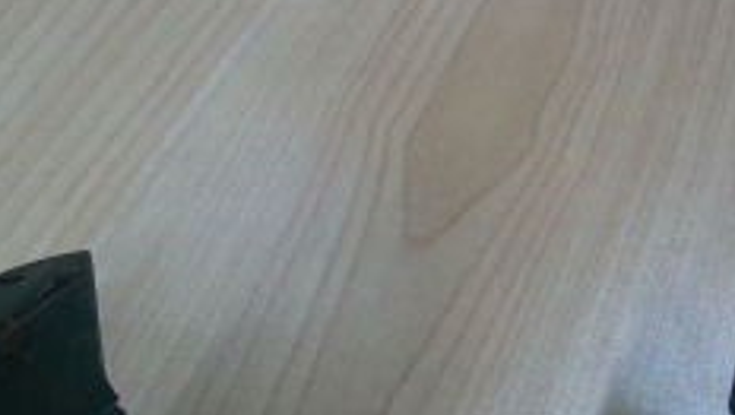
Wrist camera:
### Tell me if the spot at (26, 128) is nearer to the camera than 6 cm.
No.

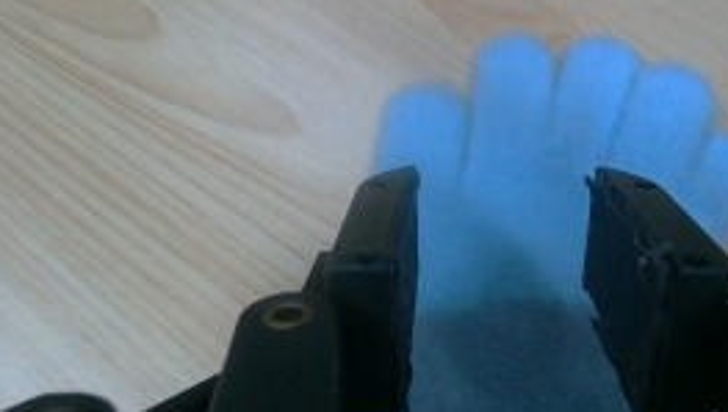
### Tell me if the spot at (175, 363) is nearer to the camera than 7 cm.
No.

